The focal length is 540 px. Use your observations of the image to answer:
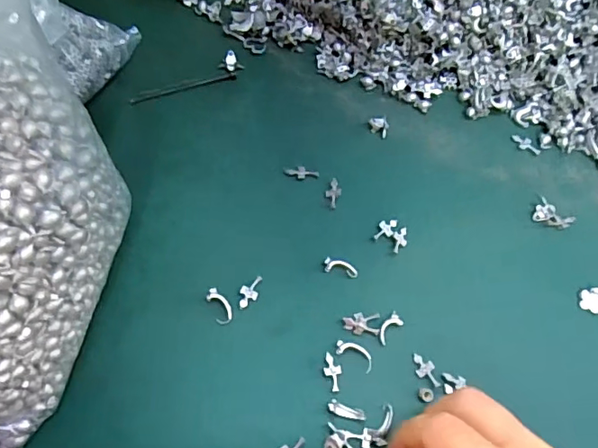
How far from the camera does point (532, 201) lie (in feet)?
1.149

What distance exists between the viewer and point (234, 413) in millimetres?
285

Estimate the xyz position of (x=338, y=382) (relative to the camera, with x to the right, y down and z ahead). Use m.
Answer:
(0.021, 0.087, 0.295)

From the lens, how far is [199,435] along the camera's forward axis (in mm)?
280

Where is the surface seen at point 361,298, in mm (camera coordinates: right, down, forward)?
(37, 44, 316)

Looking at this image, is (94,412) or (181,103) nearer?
(94,412)

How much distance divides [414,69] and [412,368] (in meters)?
0.207

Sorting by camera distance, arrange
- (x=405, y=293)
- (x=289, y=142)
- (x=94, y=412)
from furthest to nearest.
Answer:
(x=289, y=142) → (x=405, y=293) → (x=94, y=412)

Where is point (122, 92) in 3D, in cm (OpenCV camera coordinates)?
(-11.9, -8.9, 36.4)

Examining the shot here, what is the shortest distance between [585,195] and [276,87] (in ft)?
0.727

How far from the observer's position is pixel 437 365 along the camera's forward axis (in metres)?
0.302

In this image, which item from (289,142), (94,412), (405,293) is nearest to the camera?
(94,412)

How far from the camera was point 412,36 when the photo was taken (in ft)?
1.261

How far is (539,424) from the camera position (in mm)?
293

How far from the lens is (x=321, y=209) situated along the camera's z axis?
0.339 meters

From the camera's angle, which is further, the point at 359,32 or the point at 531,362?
the point at 359,32

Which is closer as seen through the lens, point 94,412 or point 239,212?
point 94,412

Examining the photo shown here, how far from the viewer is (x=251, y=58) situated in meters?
0.386

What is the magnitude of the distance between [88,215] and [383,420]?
0.182 metres

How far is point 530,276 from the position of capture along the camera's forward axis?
33.0 centimetres

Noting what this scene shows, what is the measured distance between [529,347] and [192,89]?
272 mm

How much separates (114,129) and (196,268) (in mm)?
110

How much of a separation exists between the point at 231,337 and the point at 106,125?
0.526 feet
